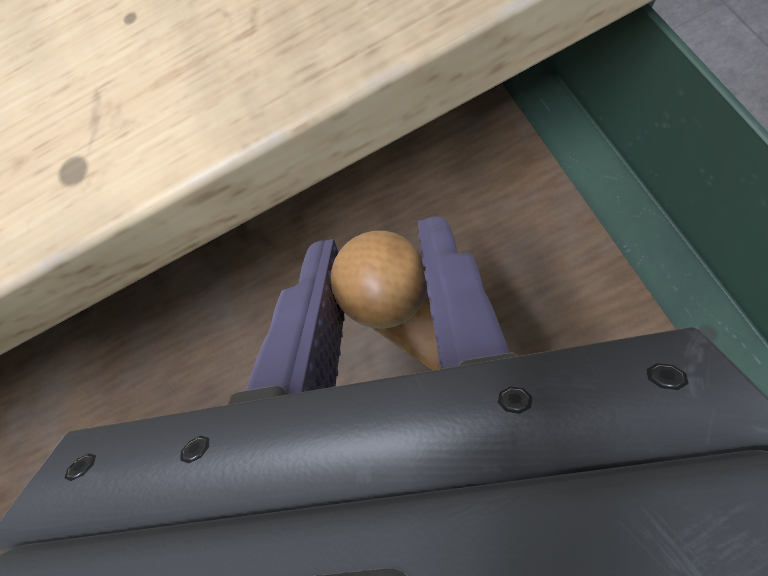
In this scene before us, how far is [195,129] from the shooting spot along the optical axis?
14.6 cm

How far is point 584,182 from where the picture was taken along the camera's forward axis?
0.27 m

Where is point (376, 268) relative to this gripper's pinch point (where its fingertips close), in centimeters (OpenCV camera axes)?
(-0.1, 0.8, -3.5)

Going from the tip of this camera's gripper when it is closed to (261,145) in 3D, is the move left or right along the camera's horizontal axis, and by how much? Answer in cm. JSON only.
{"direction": "left", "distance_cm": 4.2}

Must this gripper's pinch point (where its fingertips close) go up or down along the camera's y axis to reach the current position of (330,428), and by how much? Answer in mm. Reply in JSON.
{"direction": "down", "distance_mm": 35}

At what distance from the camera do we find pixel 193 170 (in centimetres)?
14.2

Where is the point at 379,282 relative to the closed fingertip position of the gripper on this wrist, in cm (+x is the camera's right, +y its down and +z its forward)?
(0.0, 1.2, -3.5)

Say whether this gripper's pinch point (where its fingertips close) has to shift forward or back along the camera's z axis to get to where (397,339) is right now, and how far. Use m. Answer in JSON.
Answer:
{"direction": "forward", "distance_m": 0.020}

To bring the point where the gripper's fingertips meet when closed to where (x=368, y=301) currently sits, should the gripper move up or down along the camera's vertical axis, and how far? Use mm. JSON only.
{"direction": "down", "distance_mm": 18}

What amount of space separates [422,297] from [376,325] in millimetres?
17

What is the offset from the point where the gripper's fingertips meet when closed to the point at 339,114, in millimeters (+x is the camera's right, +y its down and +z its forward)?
(-15, -48, -9)

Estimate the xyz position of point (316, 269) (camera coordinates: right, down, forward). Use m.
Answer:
(-0.022, -0.006, 0.131)

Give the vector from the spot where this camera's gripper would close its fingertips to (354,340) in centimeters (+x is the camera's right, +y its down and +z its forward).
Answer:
(-1.9, 4.9, 11.9)

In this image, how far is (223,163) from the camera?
14.2 centimetres

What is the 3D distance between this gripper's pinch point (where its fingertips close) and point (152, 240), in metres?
0.09

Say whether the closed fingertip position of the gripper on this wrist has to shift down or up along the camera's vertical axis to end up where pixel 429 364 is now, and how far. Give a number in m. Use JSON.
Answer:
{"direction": "down", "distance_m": 0.045}

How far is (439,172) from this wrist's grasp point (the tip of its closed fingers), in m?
0.16

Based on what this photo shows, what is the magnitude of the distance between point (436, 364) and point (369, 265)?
0.224 feet

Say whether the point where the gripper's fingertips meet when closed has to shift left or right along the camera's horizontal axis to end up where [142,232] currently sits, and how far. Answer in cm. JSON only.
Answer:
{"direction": "left", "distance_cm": 9.0}

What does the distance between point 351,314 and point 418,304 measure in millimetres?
21
